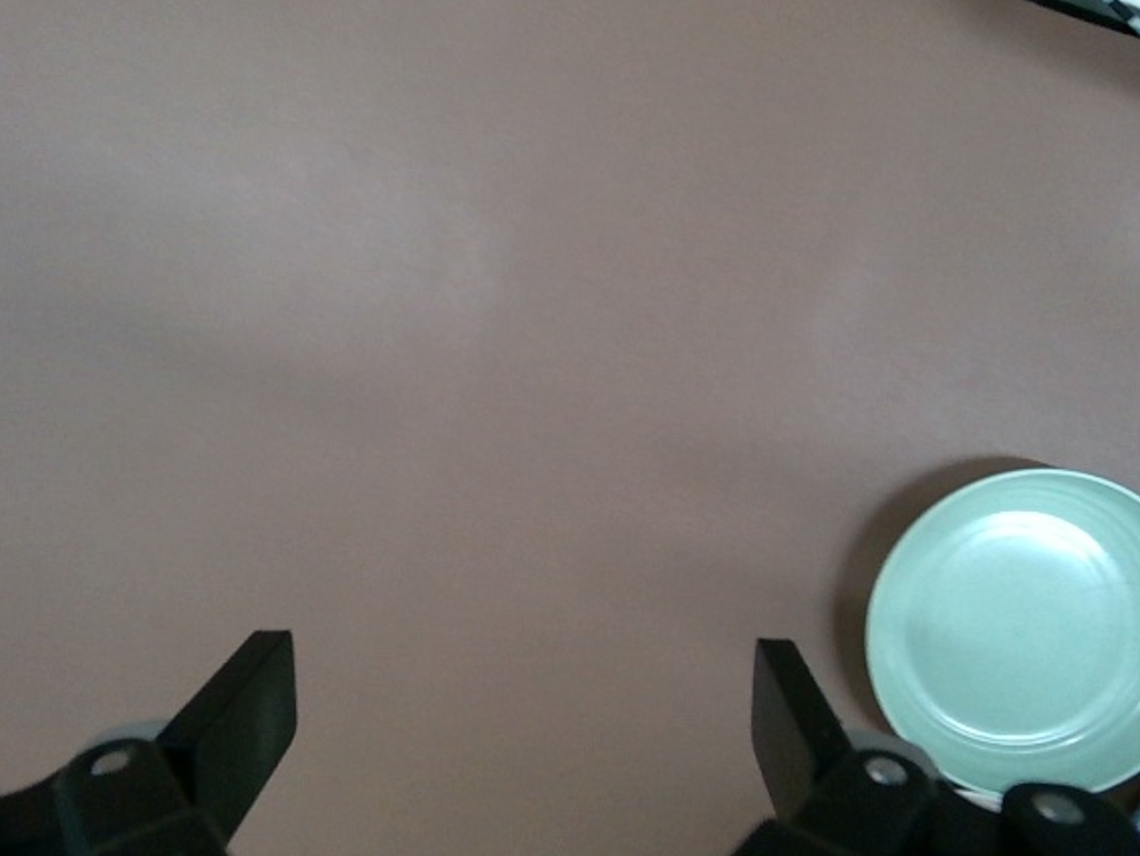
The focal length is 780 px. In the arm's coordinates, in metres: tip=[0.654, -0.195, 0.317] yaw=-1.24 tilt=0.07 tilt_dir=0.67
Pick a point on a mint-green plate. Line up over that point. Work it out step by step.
Mint-green plate: at (1040, 613)
Spot straight below the gripper: (571, 472)
Gap right in the picture ≈ 0.282 m
Gap up in the picture ≈ -0.088 m
Picture right, in the arm's axes = (cos(yaw), sin(yaw)) = (cos(-1.24), sin(-1.24)) = (0.325, -0.946)
Picture up, in the arm's axes = (-sin(yaw), cos(yaw)) = (0.946, 0.325)
Move = gap right × picture right + gap up × picture up = 0.282 × (0.325, -0.946) + (-0.088) × (0.946, 0.325) = (0.008, -0.295) m
New position = tip + move = (0.654, -0.195) + (0.008, -0.295) = (0.662, -0.490) m
Distance to move = √(0.008² + (-0.295)²) = 0.295 m
Already lined up (within 0.02 m)? 0.295 ≥ 0.02, so no
